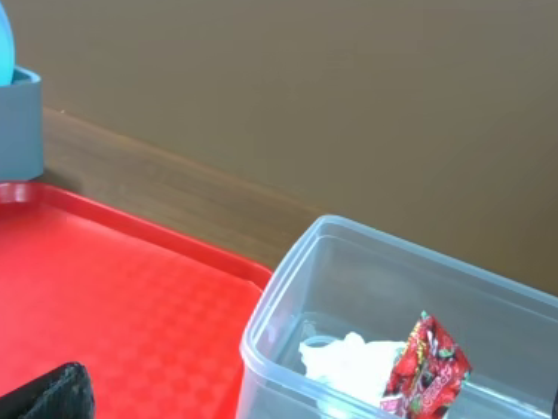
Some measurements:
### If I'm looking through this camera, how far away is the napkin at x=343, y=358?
32.4 cm

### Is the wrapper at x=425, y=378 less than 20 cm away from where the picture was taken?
no

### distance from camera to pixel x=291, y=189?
63.6 cm

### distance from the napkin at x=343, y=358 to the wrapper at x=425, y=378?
5.5 cm

